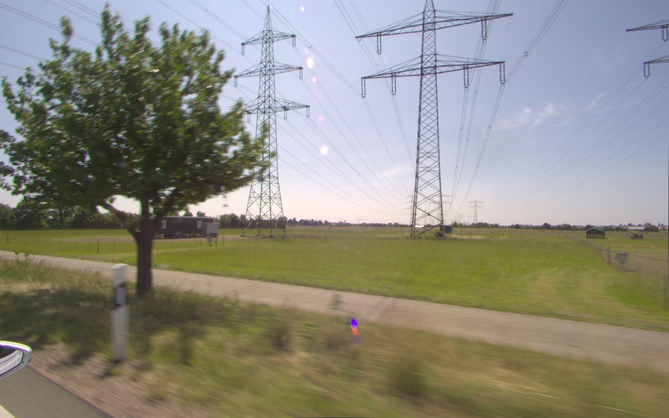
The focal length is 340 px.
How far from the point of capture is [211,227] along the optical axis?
5910 centimetres

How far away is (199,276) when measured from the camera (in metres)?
15.1

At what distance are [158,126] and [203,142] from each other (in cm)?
96

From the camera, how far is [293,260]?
70.1 feet

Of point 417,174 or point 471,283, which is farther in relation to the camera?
point 417,174

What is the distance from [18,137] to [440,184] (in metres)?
51.3

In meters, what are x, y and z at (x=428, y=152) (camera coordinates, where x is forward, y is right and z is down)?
(53.82, 14.78, -9.49)

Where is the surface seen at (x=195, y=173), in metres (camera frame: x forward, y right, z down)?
(7.61, -3.10, -0.90)

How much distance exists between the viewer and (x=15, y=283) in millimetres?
8162

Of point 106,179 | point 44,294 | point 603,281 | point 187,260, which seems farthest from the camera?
point 187,260

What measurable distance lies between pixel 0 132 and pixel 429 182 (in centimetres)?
5141

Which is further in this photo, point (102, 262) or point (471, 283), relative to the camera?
point (102, 262)

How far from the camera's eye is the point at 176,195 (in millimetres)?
9648

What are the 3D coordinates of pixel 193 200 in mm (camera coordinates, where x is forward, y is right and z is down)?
(9230, -3819, -381)

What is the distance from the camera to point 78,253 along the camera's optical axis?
85.6ft

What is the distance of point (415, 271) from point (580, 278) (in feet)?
24.4

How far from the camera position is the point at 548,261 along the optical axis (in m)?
22.7

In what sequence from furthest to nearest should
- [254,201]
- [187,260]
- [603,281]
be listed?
1. [254,201]
2. [187,260]
3. [603,281]

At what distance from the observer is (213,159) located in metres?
7.66

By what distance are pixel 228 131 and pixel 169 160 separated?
2.47m

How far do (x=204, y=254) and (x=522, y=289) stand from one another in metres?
19.9

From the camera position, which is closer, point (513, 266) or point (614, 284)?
point (614, 284)

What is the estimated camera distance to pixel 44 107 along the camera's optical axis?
6.37 metres
